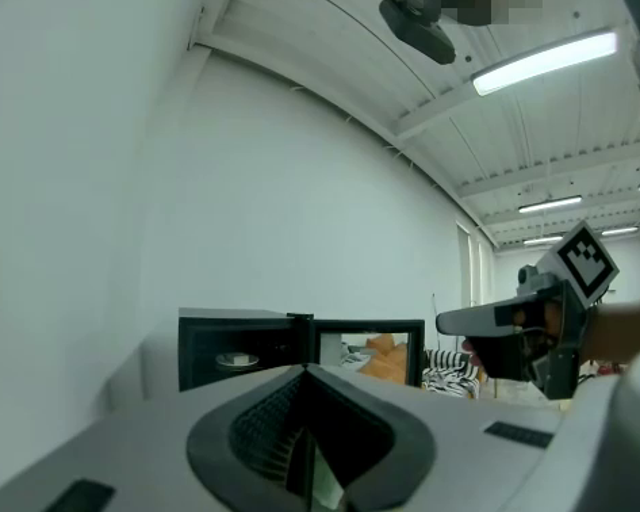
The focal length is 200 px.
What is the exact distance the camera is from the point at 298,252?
4.206 feet

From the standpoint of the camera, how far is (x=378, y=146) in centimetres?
212.2

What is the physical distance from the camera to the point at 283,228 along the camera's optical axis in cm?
124.1

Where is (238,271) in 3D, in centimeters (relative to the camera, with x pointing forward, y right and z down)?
(102.6, -42.9, 8.0)

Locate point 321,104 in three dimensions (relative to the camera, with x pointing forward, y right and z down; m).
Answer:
(1.680, 0.030, -1.410)

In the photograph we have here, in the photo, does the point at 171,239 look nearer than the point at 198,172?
Yes

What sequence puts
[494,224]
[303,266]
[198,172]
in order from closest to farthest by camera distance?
[198,172]
[303,266]
[494,224]

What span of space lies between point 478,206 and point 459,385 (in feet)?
12.87

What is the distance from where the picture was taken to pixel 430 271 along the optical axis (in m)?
2.41

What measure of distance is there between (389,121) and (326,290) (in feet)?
6.53

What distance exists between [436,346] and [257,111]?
3091 millimetres

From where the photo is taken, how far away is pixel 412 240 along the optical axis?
2.21 m

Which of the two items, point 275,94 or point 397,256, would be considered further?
point 397,256

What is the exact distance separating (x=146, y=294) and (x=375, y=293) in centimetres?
157.3

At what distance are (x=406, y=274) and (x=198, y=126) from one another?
7.033 ft

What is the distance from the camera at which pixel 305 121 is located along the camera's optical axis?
151.6 cm

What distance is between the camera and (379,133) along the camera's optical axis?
6.570 ft

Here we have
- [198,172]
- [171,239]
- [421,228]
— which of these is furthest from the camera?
[421,228]

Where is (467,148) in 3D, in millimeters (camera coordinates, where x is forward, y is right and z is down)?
(2299, 1999, -1465)

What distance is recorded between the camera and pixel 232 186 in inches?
42.17

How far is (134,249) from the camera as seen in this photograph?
2.322 ft

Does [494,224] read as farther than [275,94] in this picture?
Yes

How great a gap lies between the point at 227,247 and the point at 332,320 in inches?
27.64
